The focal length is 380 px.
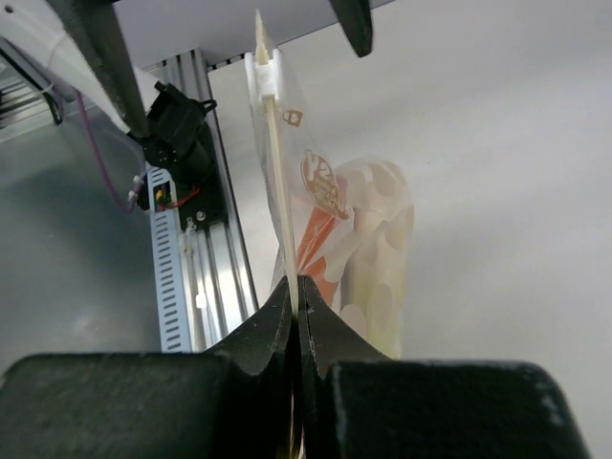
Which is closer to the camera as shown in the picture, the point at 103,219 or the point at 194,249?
the point at 194,249

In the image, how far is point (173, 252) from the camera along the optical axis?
531 mm

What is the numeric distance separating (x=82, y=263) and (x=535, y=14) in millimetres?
801

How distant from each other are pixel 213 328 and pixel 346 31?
40.2cm

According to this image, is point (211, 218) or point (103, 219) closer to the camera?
point (211, 218)

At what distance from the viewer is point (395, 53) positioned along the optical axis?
2.010 ft

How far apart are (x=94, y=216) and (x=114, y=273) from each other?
0.118 meters

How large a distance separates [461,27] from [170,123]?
49.1 cm

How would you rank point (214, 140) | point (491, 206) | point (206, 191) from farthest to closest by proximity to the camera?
point (214, 140)
point (206, 191)
point (491, 206)

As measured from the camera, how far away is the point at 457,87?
55.4cm

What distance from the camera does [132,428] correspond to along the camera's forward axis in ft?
0.099

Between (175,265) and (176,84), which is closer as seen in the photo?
(175,265)

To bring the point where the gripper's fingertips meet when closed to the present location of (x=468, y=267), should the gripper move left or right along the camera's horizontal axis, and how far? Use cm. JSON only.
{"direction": "right", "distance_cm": 19.2}

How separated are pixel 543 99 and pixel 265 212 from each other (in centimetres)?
41.7

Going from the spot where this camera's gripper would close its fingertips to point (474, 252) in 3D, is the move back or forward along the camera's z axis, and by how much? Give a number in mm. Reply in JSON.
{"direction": "forward", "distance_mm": 291}

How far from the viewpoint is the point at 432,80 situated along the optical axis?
569 mm

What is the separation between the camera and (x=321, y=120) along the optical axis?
582 mm

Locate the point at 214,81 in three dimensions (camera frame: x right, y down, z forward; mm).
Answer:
(-167, -276, 682)

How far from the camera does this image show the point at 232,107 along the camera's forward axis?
640 mm

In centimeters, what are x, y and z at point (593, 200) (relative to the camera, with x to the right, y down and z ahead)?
(33.9, -3.8, 43.7)

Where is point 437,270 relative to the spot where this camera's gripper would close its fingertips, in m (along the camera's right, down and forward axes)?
(0.159, 0.024, 0.292)

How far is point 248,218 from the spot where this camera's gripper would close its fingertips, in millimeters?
394

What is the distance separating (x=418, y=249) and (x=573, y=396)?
209 millimetres

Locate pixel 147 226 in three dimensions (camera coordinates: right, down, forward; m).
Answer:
(-0.238, -0.010, 0.563)

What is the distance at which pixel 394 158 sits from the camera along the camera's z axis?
20.56 inches

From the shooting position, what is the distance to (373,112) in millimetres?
567

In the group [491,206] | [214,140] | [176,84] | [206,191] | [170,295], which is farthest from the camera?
[176,84]
